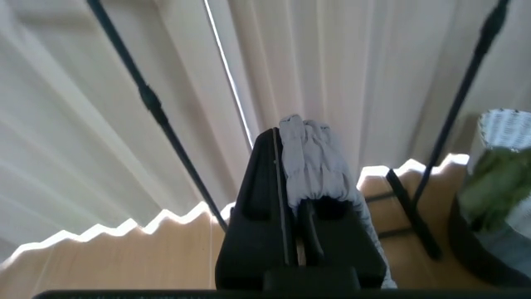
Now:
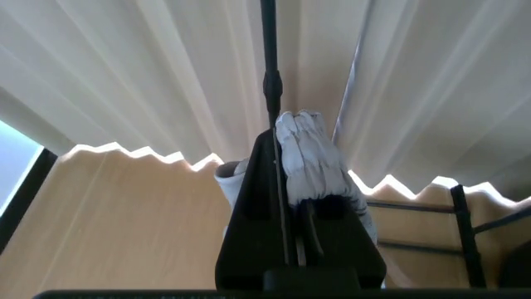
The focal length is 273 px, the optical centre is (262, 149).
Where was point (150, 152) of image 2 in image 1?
[102, 229]
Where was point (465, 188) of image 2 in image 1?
[396, 170]
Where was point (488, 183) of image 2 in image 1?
[412, 159]
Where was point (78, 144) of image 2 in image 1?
[21, 245]
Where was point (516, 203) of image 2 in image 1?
[441, 171]
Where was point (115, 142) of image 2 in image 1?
[63, 230]
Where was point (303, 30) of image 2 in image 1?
[186, 66]
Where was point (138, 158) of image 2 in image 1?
[90, 240]
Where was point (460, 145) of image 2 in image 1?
[360, 129]
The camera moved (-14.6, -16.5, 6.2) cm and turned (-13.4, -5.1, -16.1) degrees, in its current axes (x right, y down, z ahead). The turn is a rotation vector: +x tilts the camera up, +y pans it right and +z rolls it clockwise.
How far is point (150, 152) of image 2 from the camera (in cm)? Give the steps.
Same point in image 1: (102, 229)
Lens distortion: small
Without the rotation = (102, 229) rotated by (13.4, 5.1, 16.1) degrees = (130, 121)
Parallax in y = 121 − 152 = -31 px
Pixels from centre = 121 − 149 = -28 px
Depth = (focal length × move down − pixels from centre × move ahead) ÷ parallax = (273 × (-16.5) − (-28) × 6.2) ÷ (-31) = (-4504.5 − (-173.6)) ÷ (-31) = -4330.9 ÷ (-31) = 139.7 cm
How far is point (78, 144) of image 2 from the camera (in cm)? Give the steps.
Same point in image 1: (21, 245)
Lens distortion: small
Without the rotation = (21, 245) rotated by (13.4, 5.1, 16.1) degrees = (59, 115)
Parallax in y = 115 − 144 = -29 px
Pixels from centre = 115 − 149 = -34 px
Depth = (focal length × move down − pixels from centre × move ahead) ÷ parallax = (273 × (-16.5) − (-34) × 6.2) ÷ (-29) = (-4504.5 − (-210.8)) ÷ (-29) = -4293.7 ÷ (-29) = 148.1 cm
